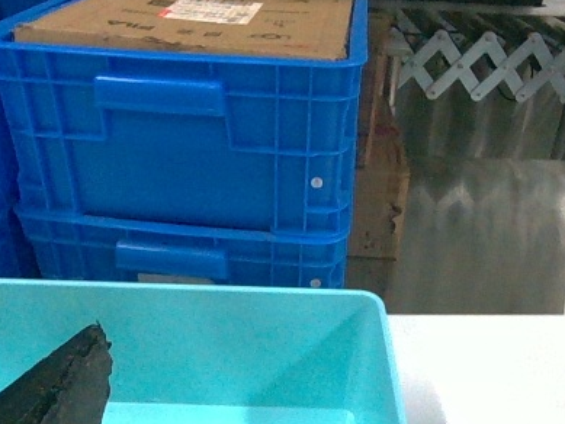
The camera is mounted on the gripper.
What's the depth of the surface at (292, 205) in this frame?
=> Approximately 51.5 cm.
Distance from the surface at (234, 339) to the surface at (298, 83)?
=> That's roughly 20.4 cm.
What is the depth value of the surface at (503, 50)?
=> About 133.2 cm from the camera.
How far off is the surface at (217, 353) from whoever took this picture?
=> That's 39.4 cm.
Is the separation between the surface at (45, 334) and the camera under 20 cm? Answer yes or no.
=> No.
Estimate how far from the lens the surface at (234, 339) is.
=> I'd say 38.8 cm.
